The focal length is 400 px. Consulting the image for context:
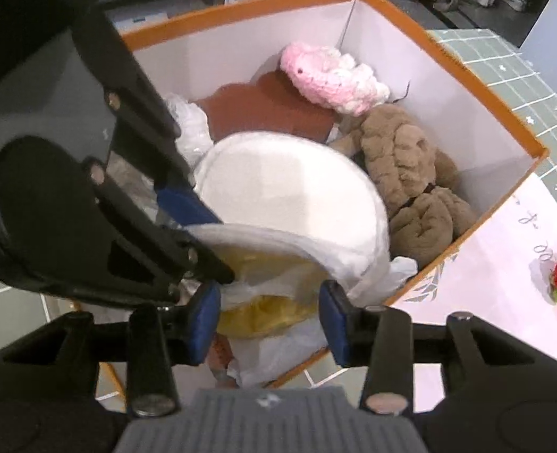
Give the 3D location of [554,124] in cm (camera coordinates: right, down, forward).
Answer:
(39.1, -13.5, 44.8)

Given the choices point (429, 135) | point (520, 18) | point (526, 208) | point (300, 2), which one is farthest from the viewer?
point (520, 18)

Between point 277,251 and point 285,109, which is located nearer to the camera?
point 277,251

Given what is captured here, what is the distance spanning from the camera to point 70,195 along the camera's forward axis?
4.30 inches

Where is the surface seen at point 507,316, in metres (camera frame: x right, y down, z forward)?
(0.196, 0.081, 0.296)

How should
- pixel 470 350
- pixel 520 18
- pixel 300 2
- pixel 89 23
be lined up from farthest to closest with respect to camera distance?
pixel 520 18 → pixel 300 2 → pixel 89 23 → pixel 470 350

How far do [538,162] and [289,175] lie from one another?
0.178m

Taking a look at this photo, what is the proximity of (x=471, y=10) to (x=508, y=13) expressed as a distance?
51.3 centimetres

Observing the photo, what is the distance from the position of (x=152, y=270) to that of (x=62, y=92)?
71 millimetres

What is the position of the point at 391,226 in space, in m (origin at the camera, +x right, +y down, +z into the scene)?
(0.081, 0.001, 0.276)

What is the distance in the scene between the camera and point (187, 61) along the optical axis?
10.49 inches

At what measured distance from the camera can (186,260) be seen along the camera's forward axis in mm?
161

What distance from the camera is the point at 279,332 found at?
0.653 feet

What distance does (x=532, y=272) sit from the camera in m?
0.322

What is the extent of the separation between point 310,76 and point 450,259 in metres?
0.189

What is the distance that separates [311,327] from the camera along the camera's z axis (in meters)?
0.197

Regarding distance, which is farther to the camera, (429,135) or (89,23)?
(429,135)

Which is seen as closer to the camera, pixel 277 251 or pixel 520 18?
pixel 277 251

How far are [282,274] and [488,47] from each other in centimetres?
54.9

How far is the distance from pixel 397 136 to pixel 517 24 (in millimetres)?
3028

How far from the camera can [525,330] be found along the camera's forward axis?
0.957ft

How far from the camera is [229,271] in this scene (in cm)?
18.8

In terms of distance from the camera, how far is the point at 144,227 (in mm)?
141
